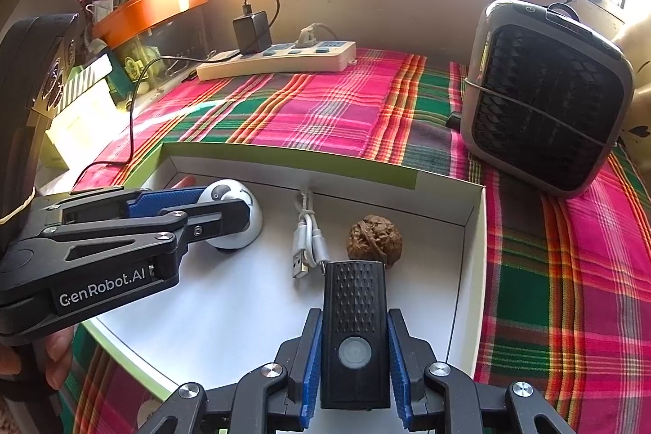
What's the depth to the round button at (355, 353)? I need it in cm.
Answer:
10.1 cm.
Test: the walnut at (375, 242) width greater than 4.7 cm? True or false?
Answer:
False.
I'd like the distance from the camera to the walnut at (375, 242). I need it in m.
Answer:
0.129 m.
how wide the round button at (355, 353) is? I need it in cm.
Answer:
1.3 cm.
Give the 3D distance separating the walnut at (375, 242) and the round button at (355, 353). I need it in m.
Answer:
0.052 m.
